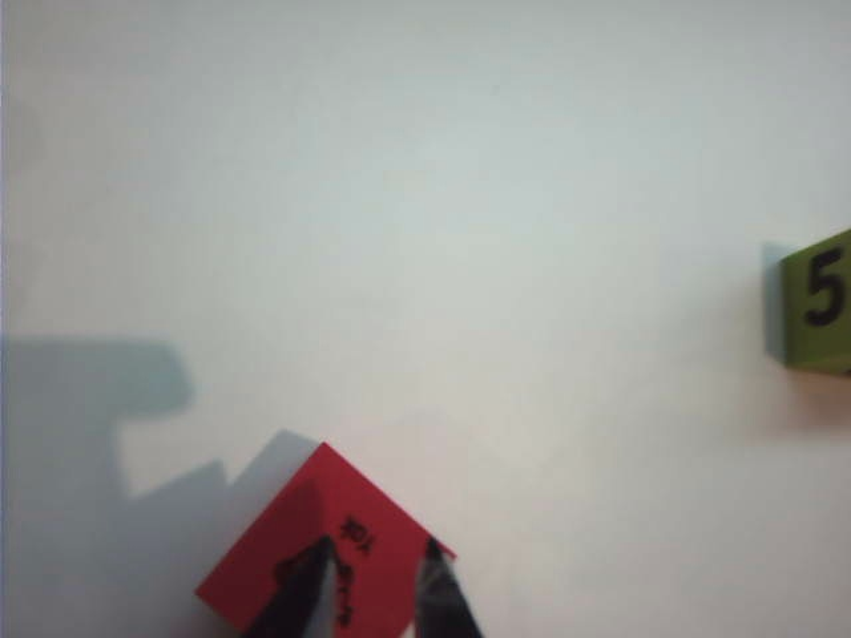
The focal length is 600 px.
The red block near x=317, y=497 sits 7.5 centimetres from the gripper's fingertips.
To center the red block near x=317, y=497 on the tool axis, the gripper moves 2.4 centimetres left and 4.3 centimetres down.
